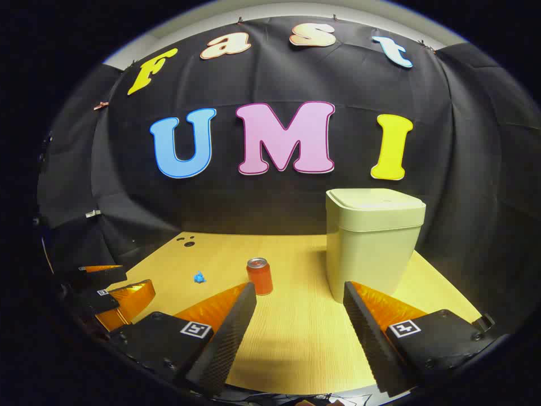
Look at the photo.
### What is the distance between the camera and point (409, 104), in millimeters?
~450 millimeters

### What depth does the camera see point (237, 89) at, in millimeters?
~551 millimeters

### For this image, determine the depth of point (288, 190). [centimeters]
~71.4 centimeters

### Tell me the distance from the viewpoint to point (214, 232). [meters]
~0.919 meters

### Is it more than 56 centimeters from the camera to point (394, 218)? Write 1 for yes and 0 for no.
0

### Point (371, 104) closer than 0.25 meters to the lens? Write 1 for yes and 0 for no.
0

